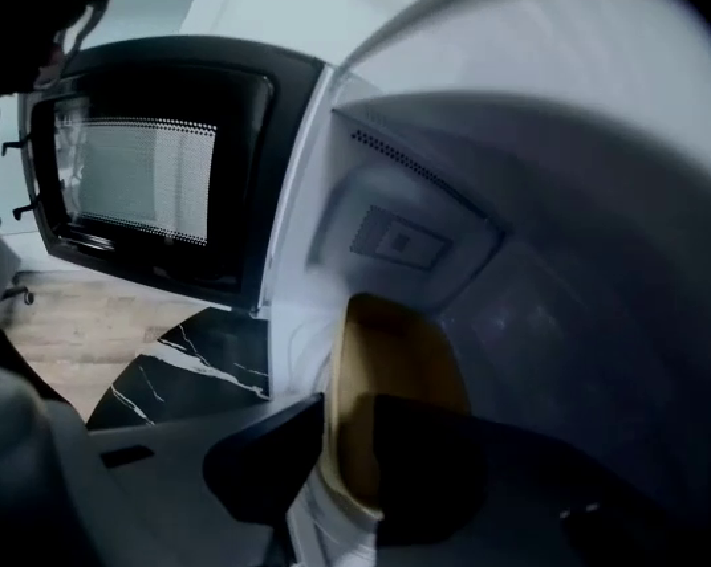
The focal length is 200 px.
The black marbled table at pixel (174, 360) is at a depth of 14.9 centimeters.
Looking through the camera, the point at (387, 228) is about 18.2 centimeters away.
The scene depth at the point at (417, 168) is 14.4 centimeters.
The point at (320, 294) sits 20.0 centimeters from the camera.
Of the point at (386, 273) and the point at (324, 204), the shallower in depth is the point at (324, 204).
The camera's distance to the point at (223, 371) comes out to 16.8 centimeters.
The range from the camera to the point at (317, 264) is 17.7 centimeters.
